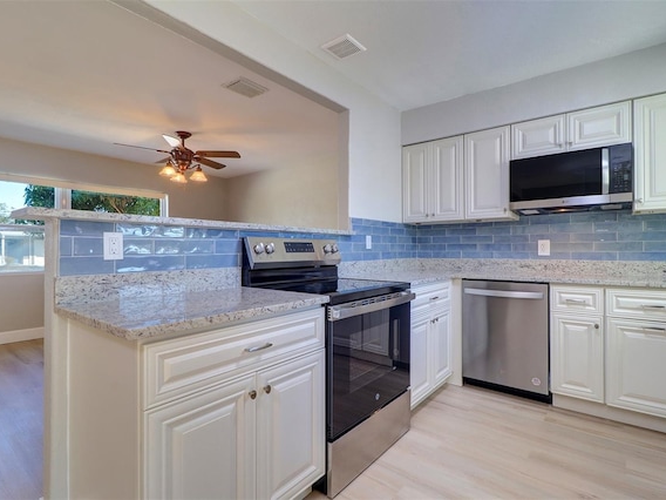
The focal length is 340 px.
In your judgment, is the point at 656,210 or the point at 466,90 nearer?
the point at 656,210

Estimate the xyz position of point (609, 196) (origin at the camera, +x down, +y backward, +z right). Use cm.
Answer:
(-36, -225, 187)

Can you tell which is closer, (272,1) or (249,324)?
(249,324)

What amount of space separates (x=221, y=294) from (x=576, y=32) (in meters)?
2.59

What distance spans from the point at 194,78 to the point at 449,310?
9.09ft

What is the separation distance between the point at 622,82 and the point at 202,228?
2.89m

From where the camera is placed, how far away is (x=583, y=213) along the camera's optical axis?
2.64 metres

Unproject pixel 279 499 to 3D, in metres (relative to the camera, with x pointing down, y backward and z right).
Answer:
(0.96, -1.33, -0.20)

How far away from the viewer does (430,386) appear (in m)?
2.38

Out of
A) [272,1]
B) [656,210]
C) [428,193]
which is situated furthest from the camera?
[428,193]

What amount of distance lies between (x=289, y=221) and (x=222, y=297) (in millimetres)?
4496

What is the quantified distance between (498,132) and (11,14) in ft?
11.1

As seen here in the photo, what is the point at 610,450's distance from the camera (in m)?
1.85

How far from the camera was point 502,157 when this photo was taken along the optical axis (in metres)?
2.77

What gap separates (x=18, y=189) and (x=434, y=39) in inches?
212

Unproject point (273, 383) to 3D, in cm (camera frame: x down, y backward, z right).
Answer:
(50, -130, -22)

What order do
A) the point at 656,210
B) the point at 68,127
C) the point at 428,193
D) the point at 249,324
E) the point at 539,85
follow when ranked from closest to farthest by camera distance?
the point at 249,324 < the point at 656,210 < the point at 539,85 < the point at 428,193 < the point at 68,127

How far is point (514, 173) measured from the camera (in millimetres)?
2641

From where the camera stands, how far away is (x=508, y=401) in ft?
7.95

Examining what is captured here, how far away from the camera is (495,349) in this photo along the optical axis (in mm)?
2520

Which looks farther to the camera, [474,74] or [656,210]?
[474,74]

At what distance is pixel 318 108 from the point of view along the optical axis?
11.3 feet

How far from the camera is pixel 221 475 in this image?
1.12 m
